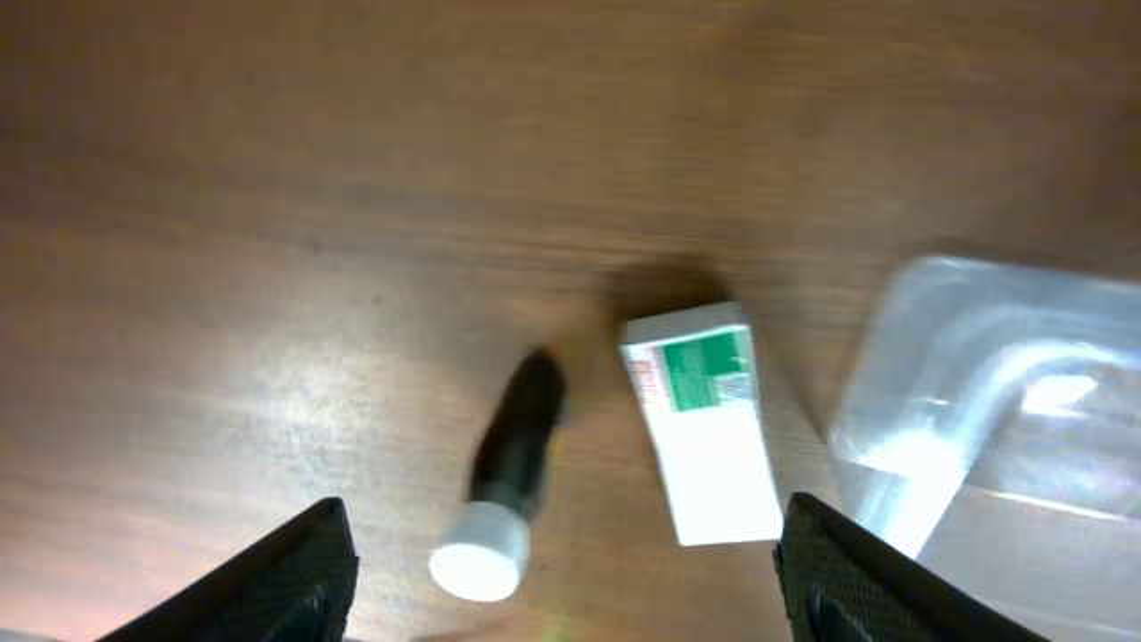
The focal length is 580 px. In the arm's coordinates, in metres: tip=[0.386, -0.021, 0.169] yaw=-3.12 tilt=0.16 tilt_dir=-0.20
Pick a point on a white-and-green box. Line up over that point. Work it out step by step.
White-and-green box: at (703, 419)
Where the gripper would land: (635, 237)
Gap right in the image ≈ 0.034 m
Gap up in the image ≈ -0.074 m
Image right, in the arm's axes = (cos(yaw), sin(yaw)) = (cos(-3.12), sin(-3.12)) = (-1.000, -0.022)
Image up, in the arm's axes = (-sin(yaw), cos(yaw)) = (0.022, -1.000)
Move = gap right * image right + gap up * image up = 0.034 * (-1.000, -0.022) + (-0.074) * (0.022, -1.000) = (-0.036, 0.073) m
Goal = tip + move = (0.386, -0.021) + (-0.036, 0.073) = (0.350, 0.052) m
Distance to move = sqrt((-0.036)^2 + 0.073^2) = 0.081 m
Lined up before the move (within 0.02 m)? 0.081 >= 0.02, so no
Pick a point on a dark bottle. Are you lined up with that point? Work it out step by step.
Dark bottle: at (508, 473)
Where the gripper would land: (635, 237)
Gap right in the image ≈ -0.041 m
Gap up in the image ≈ -0.075 m
Image right, in the arm's axes = (cos(yaw), sin(yaw)) = (cos(-3.12), sin(-3.12)) = (-1.000, -0.022)
Image up, in the arm's axes = (-sin(yaw), cos(yaw)) = (0.022, -1.000)
Move = gap right * image right + gap up * image up = -0.041 * (-1.000, -0.022) + (-0.075) * (0.022, -1.000) = (0.039, 0.076) m
Goal = tip + move = (0.386, -0.021) + (0.039, 0.076) = (0.425, 0.055) m
Distance to move = sqrt(0.039^2 + 0.076^2) = 0.085 m
Lined up (within 0.02 m)? 0.085 >= 0.02, so no
